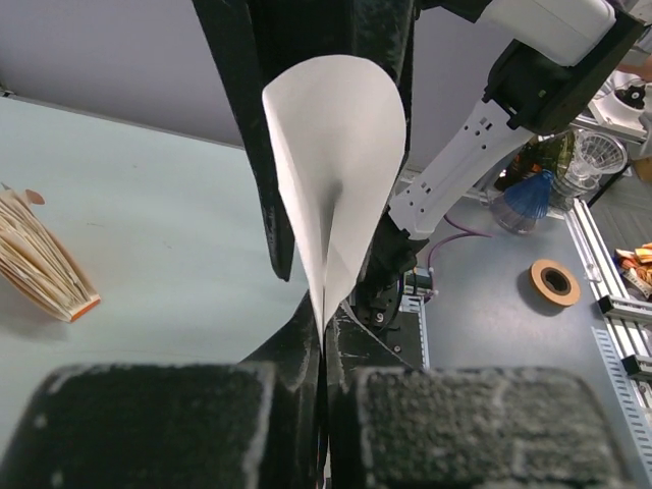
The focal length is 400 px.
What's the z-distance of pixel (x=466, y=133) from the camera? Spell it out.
forty-seven centimetres
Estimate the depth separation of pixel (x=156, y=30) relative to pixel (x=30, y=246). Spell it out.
twenty-three centimetres
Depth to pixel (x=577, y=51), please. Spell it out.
thirty-six centimetres
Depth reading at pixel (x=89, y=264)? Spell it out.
fifty-seven centimetres
